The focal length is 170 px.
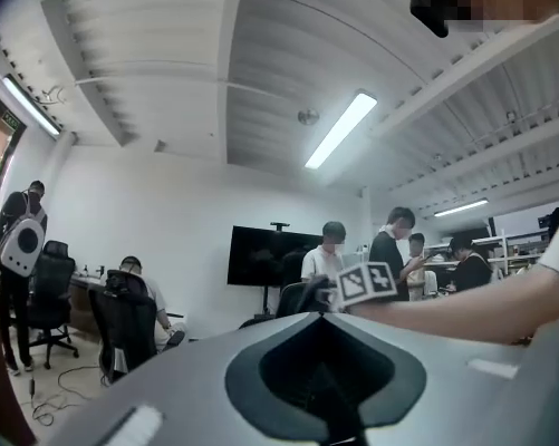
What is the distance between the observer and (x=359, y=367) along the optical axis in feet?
0.196

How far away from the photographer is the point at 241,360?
0.056 meters

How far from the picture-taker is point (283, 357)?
0.068 m

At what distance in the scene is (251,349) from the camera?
2.49 inches

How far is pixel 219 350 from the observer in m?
0.062

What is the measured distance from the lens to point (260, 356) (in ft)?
0.193

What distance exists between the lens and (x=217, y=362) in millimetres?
53
